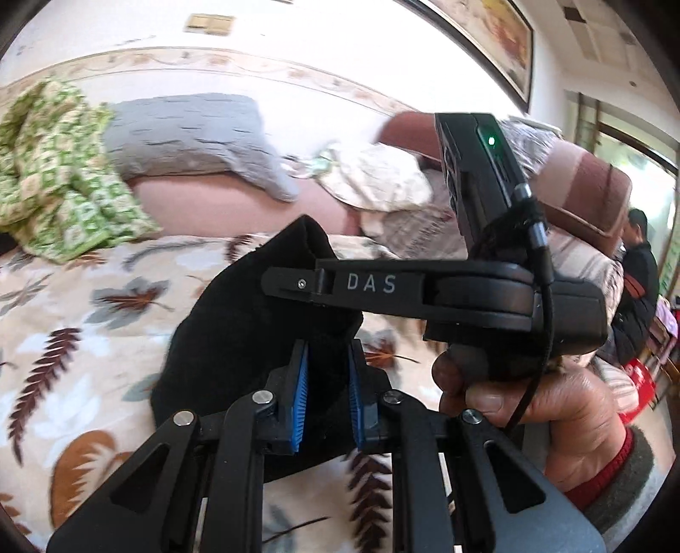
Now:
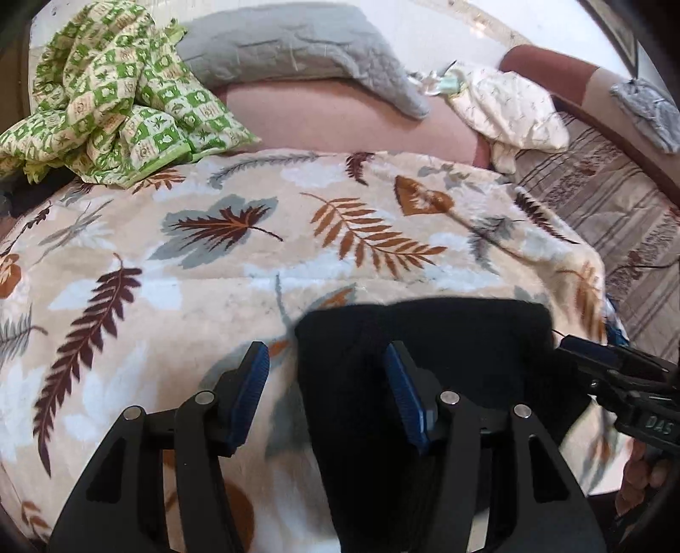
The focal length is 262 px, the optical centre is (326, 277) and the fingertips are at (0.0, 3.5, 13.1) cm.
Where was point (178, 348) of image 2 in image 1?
[109, 378]
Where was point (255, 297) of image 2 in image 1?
[155, 347]
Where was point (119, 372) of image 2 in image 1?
[71, 393]
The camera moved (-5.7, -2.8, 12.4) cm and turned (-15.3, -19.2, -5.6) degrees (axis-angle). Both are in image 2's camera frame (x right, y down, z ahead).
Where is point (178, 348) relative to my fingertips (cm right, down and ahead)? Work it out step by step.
In image 1: (109, 378)
Lens distortion: too large to triangulate
Depth by eye ≈ 17.2 cm
Right of the camera ≈ -11.3 cm
Down from the camera ≈ 5.4 cm
Offset = (right, down, depth) - fingertips = (-11.3, 5.4, 17.2) - (0.0, 3.5, 13.1) = (-11.3, 1.9, 4.1) cm
Between the fingers? no
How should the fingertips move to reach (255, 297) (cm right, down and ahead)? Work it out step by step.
In image 1: (155, 347)
Lens distortion: too large to triangulate
Depth by eye ≈ 21.8 cm
Right of the camera ≈ -6.1 cm
Down from the camera ≈ 1.7 cm
Offset = (right, down, depth) - fingertips = (-6.1, 1.7, 21.8) - (0.0, 3.5, 13.1) = (-6.1, -1.8, 8.7) cm
Between the fingers? no
